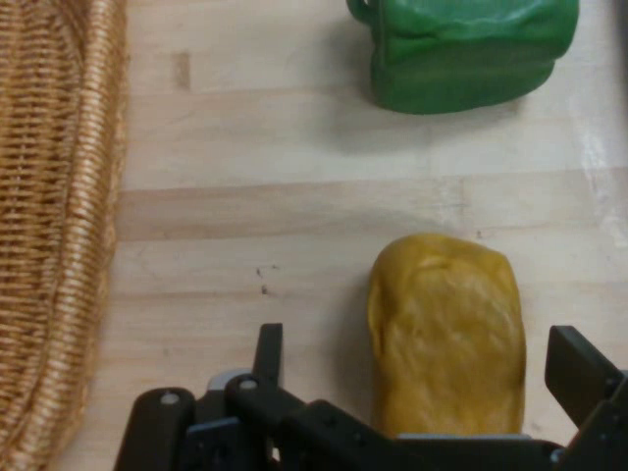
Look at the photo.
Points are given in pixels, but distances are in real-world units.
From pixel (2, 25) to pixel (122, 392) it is 0.19 m.
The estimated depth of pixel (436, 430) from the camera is 0.19 m.
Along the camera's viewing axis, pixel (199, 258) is 0.26 m out.
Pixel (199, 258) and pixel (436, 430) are 0.13 m apart.
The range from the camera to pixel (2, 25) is 0.29 m.
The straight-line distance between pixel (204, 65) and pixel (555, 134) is 0.16 m.
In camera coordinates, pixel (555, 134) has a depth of 0.26 m.
